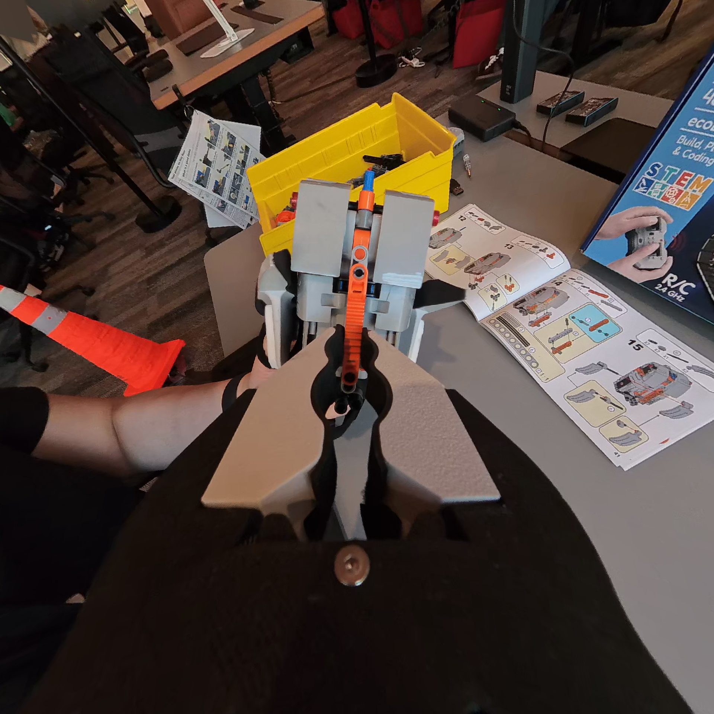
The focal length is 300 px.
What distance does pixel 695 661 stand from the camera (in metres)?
0.186

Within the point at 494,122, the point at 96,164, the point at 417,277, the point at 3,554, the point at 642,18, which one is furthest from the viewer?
the point at 96,164

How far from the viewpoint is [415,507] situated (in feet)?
0.221

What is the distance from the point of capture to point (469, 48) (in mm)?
2122

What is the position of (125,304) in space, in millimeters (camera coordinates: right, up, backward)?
(-1534, 352, -1988)

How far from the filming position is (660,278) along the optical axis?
277 mm

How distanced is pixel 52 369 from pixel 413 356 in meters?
2.528

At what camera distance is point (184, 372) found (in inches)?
58.65

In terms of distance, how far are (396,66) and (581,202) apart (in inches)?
123.86

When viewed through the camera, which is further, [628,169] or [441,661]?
[628,169]

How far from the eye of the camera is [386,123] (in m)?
0.512

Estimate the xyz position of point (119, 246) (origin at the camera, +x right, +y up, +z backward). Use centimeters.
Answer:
(-196.1, 91.2, -247.0)

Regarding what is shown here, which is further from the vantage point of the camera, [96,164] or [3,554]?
[96,164]

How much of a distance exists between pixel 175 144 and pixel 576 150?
193.1cm

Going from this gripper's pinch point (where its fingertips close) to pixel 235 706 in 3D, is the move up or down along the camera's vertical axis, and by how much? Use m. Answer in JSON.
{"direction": "down", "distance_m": 0.057}

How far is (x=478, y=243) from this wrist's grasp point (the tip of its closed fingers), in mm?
336

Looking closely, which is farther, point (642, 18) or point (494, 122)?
point (642, 18)

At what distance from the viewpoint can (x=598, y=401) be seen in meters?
0.272

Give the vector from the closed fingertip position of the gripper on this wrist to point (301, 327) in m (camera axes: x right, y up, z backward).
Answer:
(-0.034, 0.005, -0.037)

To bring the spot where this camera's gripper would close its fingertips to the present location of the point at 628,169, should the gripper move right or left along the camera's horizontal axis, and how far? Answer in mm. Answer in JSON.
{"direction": "right", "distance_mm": 362}

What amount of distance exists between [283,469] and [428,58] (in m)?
3.493

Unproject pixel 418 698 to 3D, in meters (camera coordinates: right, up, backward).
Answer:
(0.008, -0.043, -0.038)

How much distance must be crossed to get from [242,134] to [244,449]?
1.680 metres

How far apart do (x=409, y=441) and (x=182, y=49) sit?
2.337 meters

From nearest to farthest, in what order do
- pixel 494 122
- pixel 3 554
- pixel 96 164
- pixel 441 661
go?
pixel 441 661 < pixel 3 554 < pixel 494 122 < pixel 96 164

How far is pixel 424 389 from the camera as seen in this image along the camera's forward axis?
0.095 meters

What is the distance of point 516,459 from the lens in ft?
0.239
